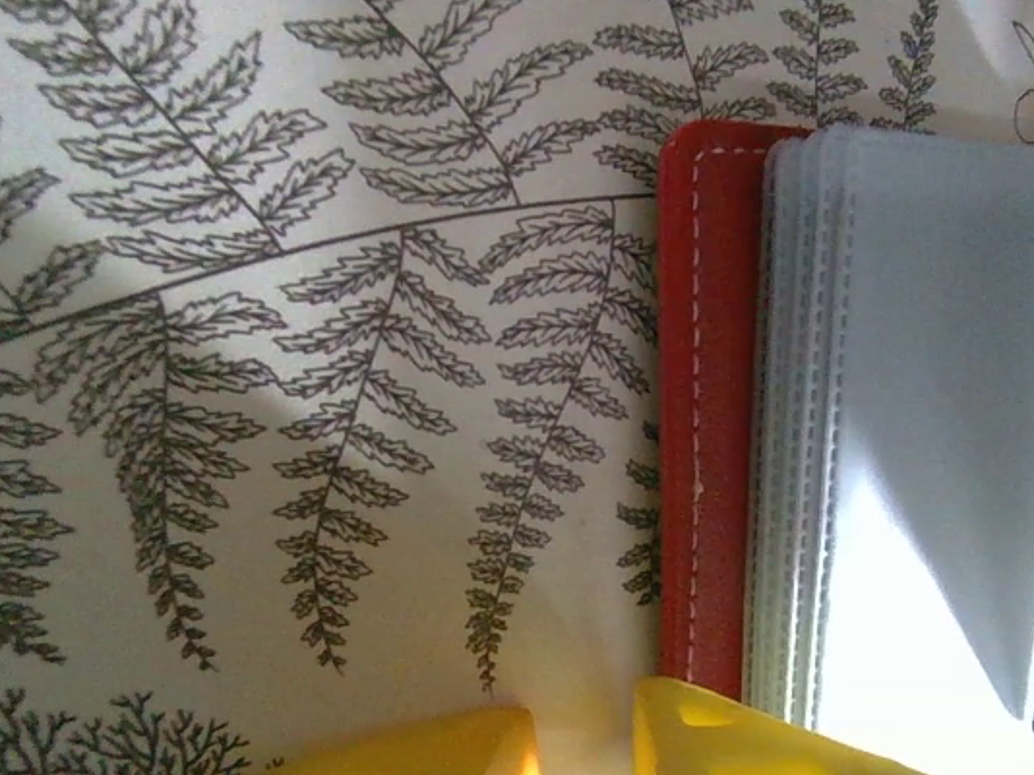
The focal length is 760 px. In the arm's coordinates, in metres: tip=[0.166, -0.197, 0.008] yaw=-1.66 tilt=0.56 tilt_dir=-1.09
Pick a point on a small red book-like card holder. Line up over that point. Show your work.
Small red book-like card holder: pixel (713, 159)
Spot straight below the gripper: (573, 719)
Error right in the picture ≈ 0.015 m
Error up in the picture ≈ 0.066 m
Picture right, in the arm's axes = (cos(yaw), sin(yaw)) = (cos(-1.66), sin(-1.66)) = (-0.089, -0.996)
Picture up, in the arm's axes = (-sin(yaw), cos(yaw)) = (0.996, -0.089)
Move = error right × picture right + error up × picture up = 0.015 × (-0.089, -0.996) + 0.066 × (0.996, -0.089) = (0.064, -0.021) m
Goal = tip + move = (0.166, -0.197) + (0.064, -0.021) = (0.230, -0.218) m
Length of the move = √(0.064² + (-0.021)²) = 0.067 m
Already lined up (within 0.02 m)? 0.067 ≥ 0.02, so no
